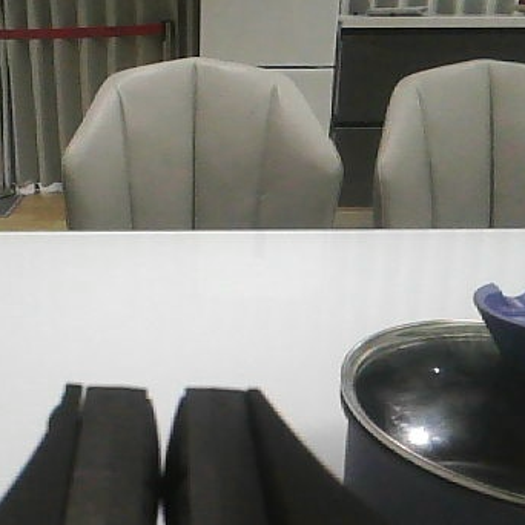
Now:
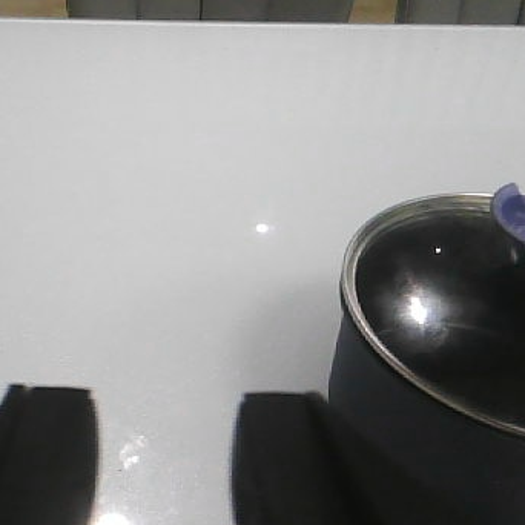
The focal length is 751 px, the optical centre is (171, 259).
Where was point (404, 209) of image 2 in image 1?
[395, 334]
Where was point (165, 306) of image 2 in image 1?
hidden
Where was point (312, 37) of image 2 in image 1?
[296, 240]
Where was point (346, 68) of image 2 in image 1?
[330, 262]
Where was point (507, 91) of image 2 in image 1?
[484, 277]
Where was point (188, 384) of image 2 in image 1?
hidden
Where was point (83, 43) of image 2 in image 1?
[84, 248]
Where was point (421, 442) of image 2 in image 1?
out of view
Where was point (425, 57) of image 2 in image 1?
[403, 253]
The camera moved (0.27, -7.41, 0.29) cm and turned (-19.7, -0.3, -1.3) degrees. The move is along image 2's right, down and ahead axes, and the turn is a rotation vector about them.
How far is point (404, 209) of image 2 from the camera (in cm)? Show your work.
In image 1: (395, 334)
Lens distortion: small
With the camera's turn undone = (395, 334) rotated by (19.7, 0.3, 1.3) degrees = (406, 77)
Disparity in y = 77 − 209 = -132 px
Pixels from centre = 77 − 259 = -182 px
Depth = (focal length × move down − pixels from centre × move ahead) / disparity = (751 × (-7.41) − (-182) × 0.29) / (-132) = (-5564.91 − (-52.78)) / (-132) = -5512.13 / (-132) = 41.8 cm
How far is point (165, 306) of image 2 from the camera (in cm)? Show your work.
In image 1: hidden, so can't triangulate
Depth ≈ 48.1 cm
